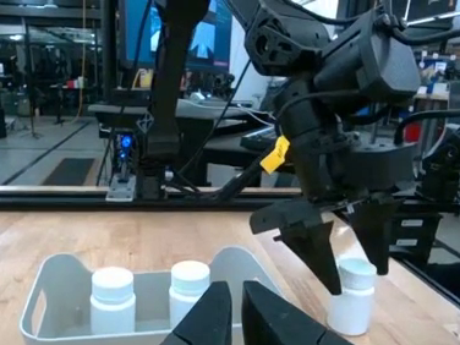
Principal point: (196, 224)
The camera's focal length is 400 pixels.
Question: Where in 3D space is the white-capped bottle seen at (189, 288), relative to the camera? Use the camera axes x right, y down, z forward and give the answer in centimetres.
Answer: (-0.7, 5.6, 34.7)

